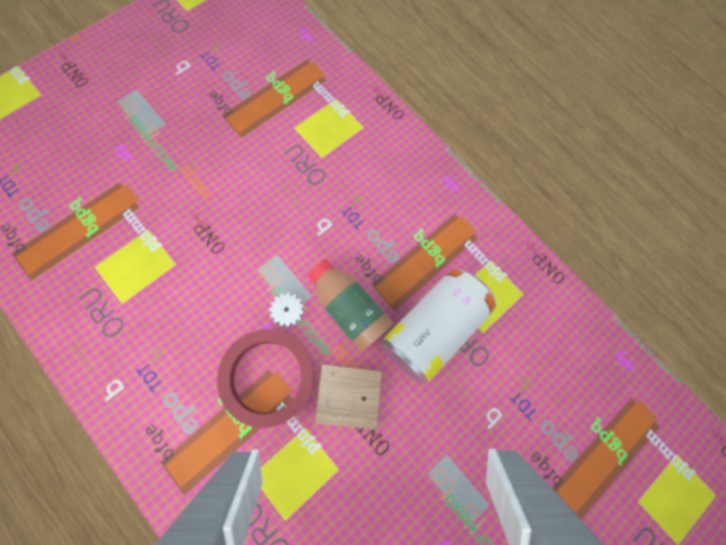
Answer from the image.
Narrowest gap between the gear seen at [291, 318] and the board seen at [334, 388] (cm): 6 centimetres
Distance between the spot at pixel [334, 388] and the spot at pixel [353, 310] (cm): 9 centimetres
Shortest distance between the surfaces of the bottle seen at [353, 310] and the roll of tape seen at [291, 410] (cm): 4 centimetres
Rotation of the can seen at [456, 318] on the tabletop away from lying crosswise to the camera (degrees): 45 deg
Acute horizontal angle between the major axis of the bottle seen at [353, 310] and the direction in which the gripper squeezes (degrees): 50 deg
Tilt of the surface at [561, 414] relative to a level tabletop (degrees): 0 deg
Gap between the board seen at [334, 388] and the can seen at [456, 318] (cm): 2 centimetres
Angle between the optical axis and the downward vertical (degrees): 16 deg
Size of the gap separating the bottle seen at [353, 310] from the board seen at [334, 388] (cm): 2 centimetres
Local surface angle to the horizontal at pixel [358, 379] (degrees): 0 deg
